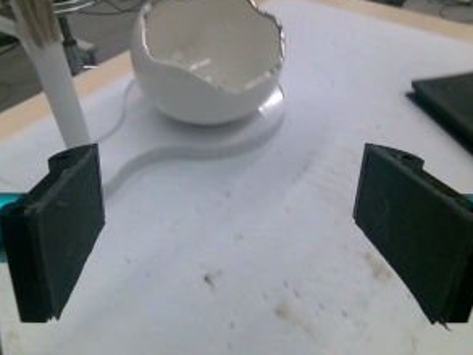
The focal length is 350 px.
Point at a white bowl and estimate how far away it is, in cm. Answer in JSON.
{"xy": [207, 49], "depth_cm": 35.9}
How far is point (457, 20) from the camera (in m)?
2.004
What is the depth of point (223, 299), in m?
0.226
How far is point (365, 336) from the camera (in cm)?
20.9
